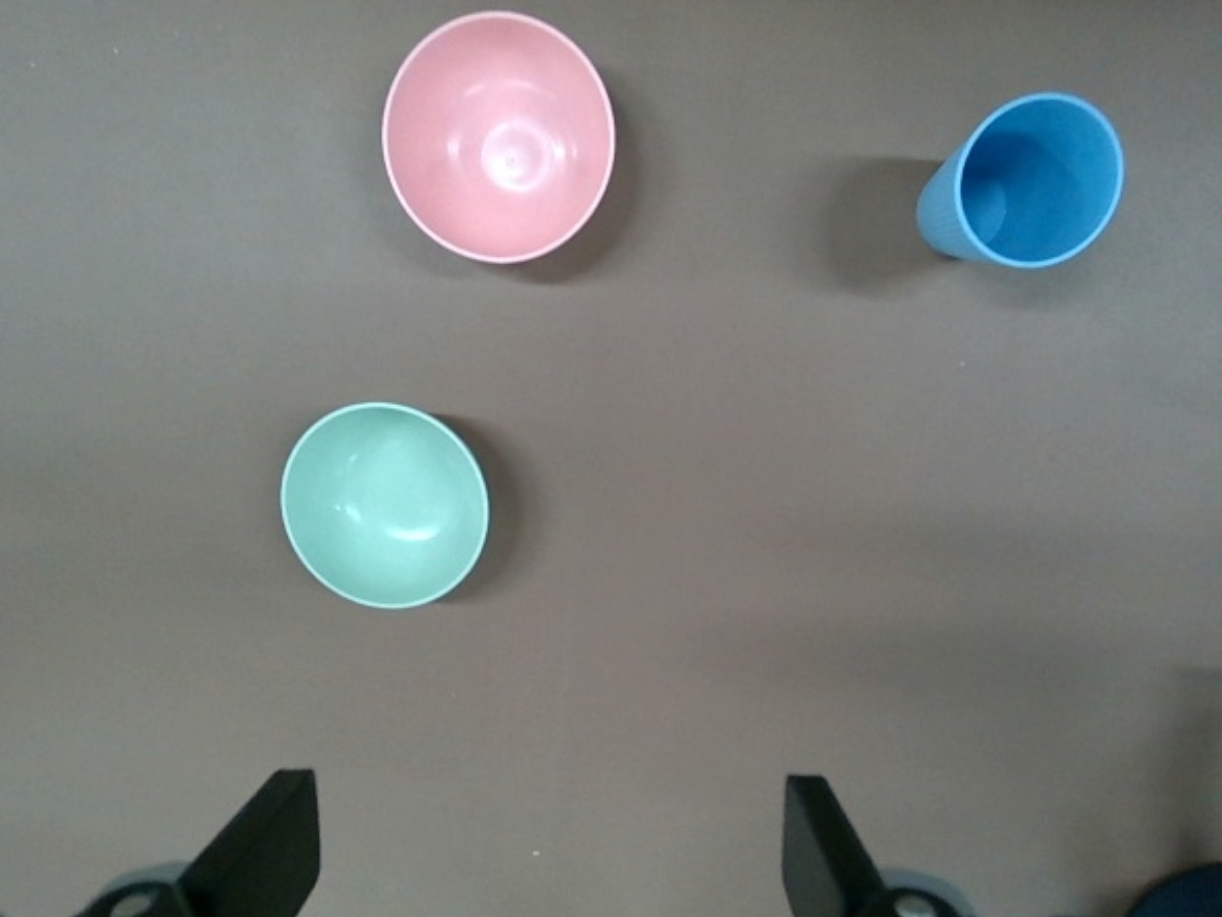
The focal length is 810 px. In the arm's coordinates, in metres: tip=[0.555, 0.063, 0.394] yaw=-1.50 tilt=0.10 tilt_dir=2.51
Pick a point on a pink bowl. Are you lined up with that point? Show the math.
Pink bowl: pixel (496, 135)
Spot straight below the gripper: (627, 476)
Gap right in the image ≈ -0.080 m
Gap up in the image ≈ 0.218 m
Image right, in the arm's axes = (cos(yaw), sin(yaw)) = (cos(-1.50), sin(-1.50)) = (0.071, -0.997)
Image up, in the arm's axes = (-sin(yaw), cos(yaw)) = (0.997, 0.071)
Move = gap right * image right + gap up * image up = -0.080 * (0.071, -0.997) + 0.218 * (0.997, 0.071) = (0.212, 0.095) m
Target = tip + move = (0.555, 0.063) + (0.212, 0.095) = (0.767, 0.158) m
Length of the move = sqrt(0.212^2 + 0.095^2) = 0.232 m
Lined up (within 0.02 m)? 0.232 >= 0.02, so no
